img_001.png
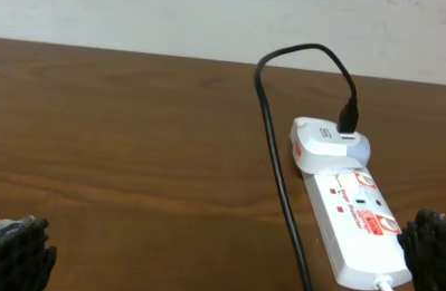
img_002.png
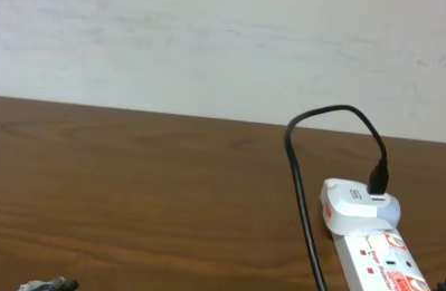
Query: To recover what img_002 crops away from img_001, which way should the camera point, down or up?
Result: down
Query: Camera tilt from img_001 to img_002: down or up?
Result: up
